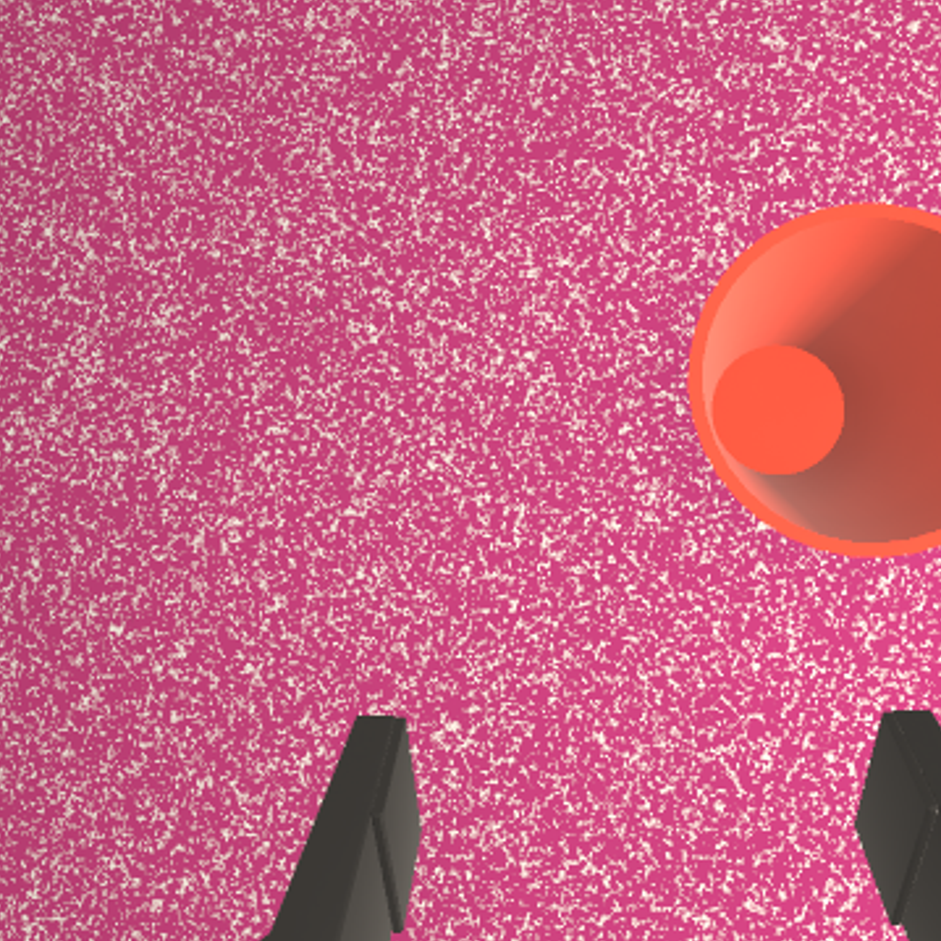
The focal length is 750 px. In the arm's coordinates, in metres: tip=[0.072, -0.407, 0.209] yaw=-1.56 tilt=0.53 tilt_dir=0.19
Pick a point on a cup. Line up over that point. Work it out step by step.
Cup: at (871, 381)
Going straight down, the gripper lands at: (645, 577)
Offset right in the image ≈ 0.072 m
Offset up in the image ≈ 0.066 m
Image right, in the arm's axes = (cos(yaw), sin(yaw)) = (cos(-1.56), sin(-1.56)) = (0.011, -1.000)
Image up, in the arm's axes = (-sin(yaw), cos(yaw)) = (1.000, 0.011)
Move = offset right × image right + offset up × image up = 0.072 × (0.011, -1.000) + 0.066 × (1.000, 0.011) = (0.067, -0.071) m
Goal = tip + move = (0.072, -0.407) + (0.067, -0.071) = (0.139, -0.478) m
Length of the move = √(0.067² + (-0.071)²) = 0.098 m
Lined up before moving (within 0.02 m)? 0.098 ≥ 0.02, so no
